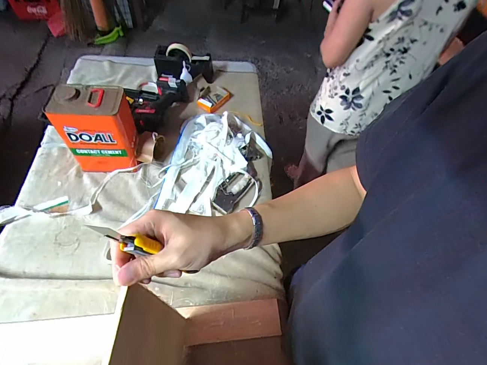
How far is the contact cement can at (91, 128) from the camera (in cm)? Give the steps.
Edge pixels: (46, 117), (133, 117)
Actual size: about 23.5 cm
Apparent size = 133 - 46 = 87 px
Focal length: about 280 px
Distance = focal length * actual size / apparent size = 280 * 23.5 / 87 = 75.6 cm
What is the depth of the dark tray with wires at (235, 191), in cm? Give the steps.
Edge pixels: (244, 174), (216, 210)
Actual size: about 13.0 cm
Apparent size = sqrt((244 - 216)^2 + (210 - 174)^2) = 46 px
Distance = focal length * actual size / apparent size = 280 * 13.0 / 46 = 79.1 cm
